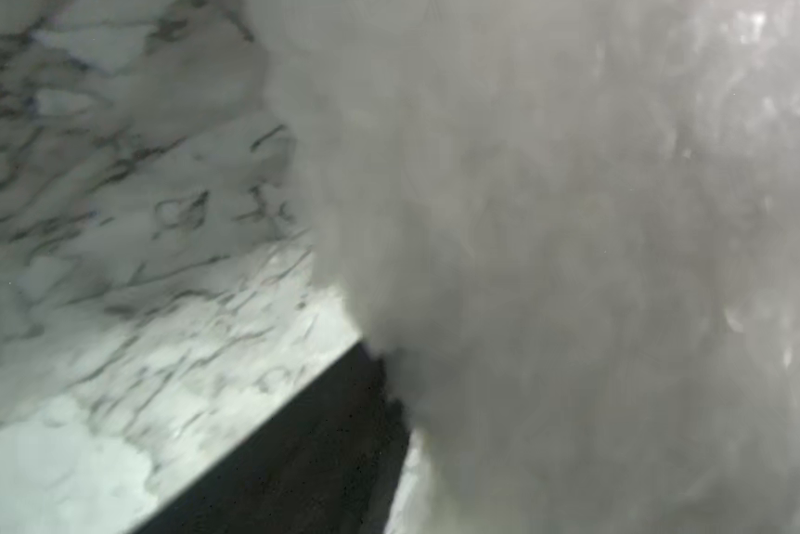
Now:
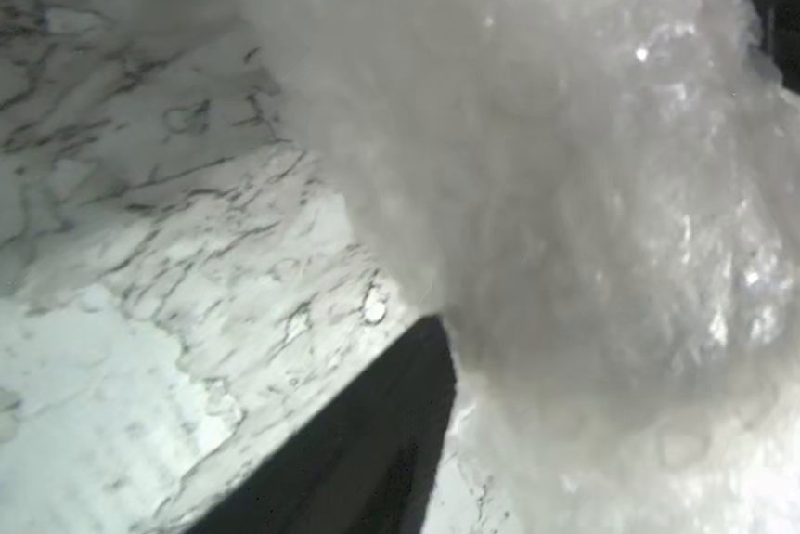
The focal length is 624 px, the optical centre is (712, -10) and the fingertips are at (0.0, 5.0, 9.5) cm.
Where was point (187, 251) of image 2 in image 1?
[167, 359]
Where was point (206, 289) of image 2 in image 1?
[185, 401]
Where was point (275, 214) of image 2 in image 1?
[269, 319]
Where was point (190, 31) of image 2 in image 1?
[196, 115]
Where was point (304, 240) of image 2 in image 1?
[299, 347]
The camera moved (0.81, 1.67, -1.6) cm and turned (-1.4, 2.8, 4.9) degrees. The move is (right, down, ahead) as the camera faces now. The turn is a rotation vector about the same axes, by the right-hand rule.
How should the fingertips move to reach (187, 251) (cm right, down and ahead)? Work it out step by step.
Match in image 1: (167, 359)
Lens distortion: small
Without the rotation = (167, 359) rotated by (1.4, -2.8, -4.9) degrees = (154, 402)
Shift in y = 402 - 251 = 151 px
Pixels from centre = 402 - (-10) = 412 px
Depth = (focal length · move down - pixels from centre · move ahead) / shift = (624 · 1.67 - 412 · (-1.6)) / 151 = (1042.08 - (-659.2)) / 151 = 1701.28 / 151 = 11.3 cm
Right of the camera ≈ -9.6 cm
Down from the camera ≈ 4.4 cm
From the fingertips = (right, down, depth) - fingertips = (-9.6, 4.4, 11.3) - (0.0, 5.0, 9.5) = (-9.6, -0.6, 1.8) cm
Would closing now pinch that exact spot? no
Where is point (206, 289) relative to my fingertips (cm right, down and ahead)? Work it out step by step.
Match in image 1: (185, 401)
Lens distortion: small
Without the rotation = (185, 401) rotated by (1.4, -2.8, -4.9) degrees = (178, 442)
Shift in y = 442 - 289 = 153 px
Pixels from centre = 442 - (-10) = 452 px
Depth = (focal length · move down - pixels from centre · move ahead) / shift = (624 · 1.67 - 452 · (-1.6)) / 153 = (1042.08 - (-723.2)) / 153 = 1765.28 / 153 = 11.5 cm
Right of the camera ≈ -9.4 cm
Down from the camera ≈ 5.2 cm
From the fingertips = (right, down, depth) - fingertips = (-9.4, 5.2, 11.5) - (0.0, 5.0, 9.5) = (-9.4, 0.2, 2.0) cm
Would closing now pinch that exact spot? no
